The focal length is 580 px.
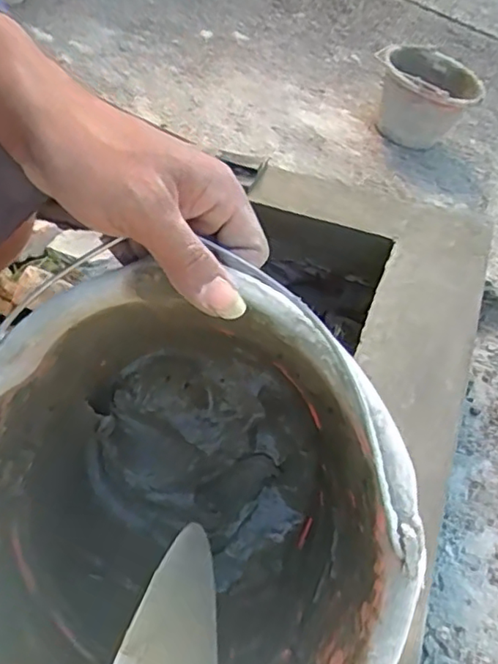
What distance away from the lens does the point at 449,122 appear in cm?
135.9

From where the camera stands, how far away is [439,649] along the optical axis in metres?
0.760

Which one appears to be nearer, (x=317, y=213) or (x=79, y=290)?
(x=79, y=290)

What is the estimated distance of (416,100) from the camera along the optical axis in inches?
52.24

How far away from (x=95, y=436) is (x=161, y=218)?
21.6 centimetres

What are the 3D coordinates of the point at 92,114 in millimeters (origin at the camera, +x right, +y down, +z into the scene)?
(-66, -91, 238)

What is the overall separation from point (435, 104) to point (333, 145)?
0.243m

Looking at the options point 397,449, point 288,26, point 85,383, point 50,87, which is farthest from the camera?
point 288,26

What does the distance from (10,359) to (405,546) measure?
19.8 centimetres

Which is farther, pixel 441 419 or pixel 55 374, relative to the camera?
pixel 441 419

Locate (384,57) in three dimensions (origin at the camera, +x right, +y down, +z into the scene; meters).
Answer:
(0.324, -0.659, 1.379)

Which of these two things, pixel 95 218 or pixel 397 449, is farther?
pixel 397 449

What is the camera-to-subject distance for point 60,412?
35.5cm

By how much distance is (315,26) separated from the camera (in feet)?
6.040

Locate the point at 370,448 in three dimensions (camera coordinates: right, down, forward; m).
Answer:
(0.055, 0.052, 0.266)

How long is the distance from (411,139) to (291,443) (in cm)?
124.1

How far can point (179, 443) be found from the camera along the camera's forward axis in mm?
415

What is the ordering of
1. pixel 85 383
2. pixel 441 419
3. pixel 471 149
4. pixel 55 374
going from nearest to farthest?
pixel 55 374
pixel 85 383
pixel 441 419
pixel 471 149

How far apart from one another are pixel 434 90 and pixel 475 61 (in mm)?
852

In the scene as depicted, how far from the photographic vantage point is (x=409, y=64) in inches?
57.31

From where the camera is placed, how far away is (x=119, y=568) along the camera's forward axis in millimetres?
391

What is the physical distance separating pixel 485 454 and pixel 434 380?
35.7 centimetres

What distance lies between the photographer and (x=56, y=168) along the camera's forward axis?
9.29 inches
